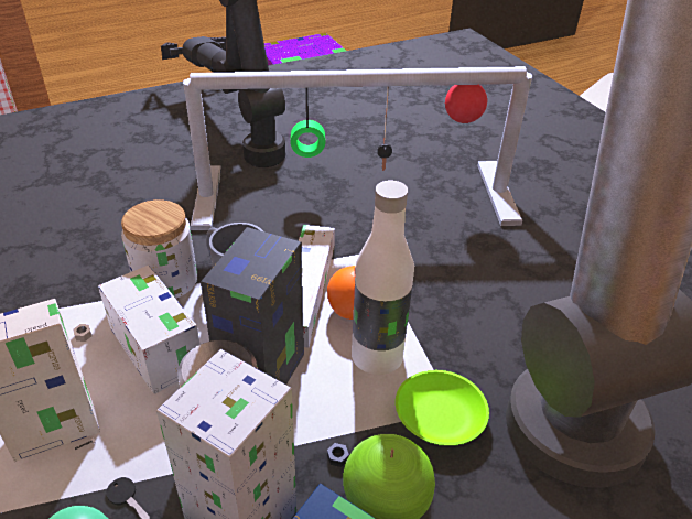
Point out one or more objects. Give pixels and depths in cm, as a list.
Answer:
- nut (337,450): 66.2 cm
- key (125,495): 61.4 cm
- bowl (442,407): 70.9 cm
- box (28,378): 58.4 cm

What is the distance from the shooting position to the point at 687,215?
50.3 cm

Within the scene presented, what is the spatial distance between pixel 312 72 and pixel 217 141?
31.6 centimetres

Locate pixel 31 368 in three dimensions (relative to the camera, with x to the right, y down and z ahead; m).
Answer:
(-0.288, 0.100, 0.579)

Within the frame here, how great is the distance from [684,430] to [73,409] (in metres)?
0.62

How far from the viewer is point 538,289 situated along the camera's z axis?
0.86 meters

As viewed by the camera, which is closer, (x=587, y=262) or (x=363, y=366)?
(x=587, y=262)

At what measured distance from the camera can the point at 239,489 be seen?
482 mm

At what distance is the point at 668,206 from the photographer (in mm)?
495

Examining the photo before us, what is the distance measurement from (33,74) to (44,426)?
2.26 metres

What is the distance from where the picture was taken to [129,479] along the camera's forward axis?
0.63 metres

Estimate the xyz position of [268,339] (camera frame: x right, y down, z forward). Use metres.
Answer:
(-0.076, 0.079, 0.635)

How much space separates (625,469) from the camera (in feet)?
2.07

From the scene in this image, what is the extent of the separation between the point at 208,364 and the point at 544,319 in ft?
0.99

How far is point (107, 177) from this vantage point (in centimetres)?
103.8

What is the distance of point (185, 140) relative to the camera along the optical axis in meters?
1.13

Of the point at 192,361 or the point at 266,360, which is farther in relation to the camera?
the point at 266,360

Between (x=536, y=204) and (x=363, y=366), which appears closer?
(x=363, y=366)
